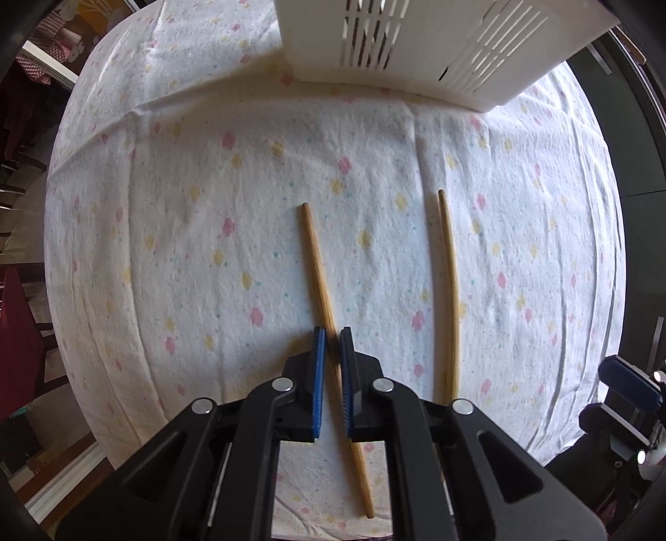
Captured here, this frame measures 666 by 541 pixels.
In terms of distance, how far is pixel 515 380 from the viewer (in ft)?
0.45

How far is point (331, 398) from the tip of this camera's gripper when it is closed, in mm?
36

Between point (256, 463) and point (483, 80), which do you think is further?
point (483, 80)

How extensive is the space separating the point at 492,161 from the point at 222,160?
16.1cm

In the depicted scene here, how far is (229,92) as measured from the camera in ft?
0.39

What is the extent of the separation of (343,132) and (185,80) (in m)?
0.12

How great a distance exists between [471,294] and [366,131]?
10.9cm

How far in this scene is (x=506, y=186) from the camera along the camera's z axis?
128 millimetres

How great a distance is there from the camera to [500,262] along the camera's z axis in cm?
13.1

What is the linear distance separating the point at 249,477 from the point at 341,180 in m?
0.13

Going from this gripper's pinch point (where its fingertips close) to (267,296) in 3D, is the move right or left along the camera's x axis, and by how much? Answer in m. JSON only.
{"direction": "left", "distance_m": 0.032}

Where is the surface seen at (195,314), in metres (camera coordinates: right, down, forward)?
(-0.075, 0.023, 0.127)

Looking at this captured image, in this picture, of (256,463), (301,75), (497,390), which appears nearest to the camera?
(256,463)

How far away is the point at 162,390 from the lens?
12.9 centimetres

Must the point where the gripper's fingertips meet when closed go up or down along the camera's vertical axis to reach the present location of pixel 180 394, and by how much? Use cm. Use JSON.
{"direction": "down", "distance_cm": 4.3}

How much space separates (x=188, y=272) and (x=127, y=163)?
0.310ft

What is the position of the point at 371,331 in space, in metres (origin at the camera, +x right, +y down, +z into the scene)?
(0.021, 0.030, 0.130)

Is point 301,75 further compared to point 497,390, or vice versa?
point 497,390

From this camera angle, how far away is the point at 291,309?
0.422 feet

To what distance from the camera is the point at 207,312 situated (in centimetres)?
12.7

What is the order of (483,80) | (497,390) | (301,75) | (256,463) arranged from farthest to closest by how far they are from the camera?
(497,390)
(301,75)
(483,80)
(256,463)

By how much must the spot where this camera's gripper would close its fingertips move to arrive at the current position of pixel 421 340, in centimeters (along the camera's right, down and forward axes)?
(5.0, 0.3, 0.1)

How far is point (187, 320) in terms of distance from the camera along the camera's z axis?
127mm

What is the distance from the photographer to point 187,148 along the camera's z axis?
12.1 centimetres

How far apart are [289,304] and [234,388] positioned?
62 millimetres

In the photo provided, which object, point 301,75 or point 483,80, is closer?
point 483,80

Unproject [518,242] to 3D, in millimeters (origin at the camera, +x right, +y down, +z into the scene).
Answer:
(119, -19, 130)
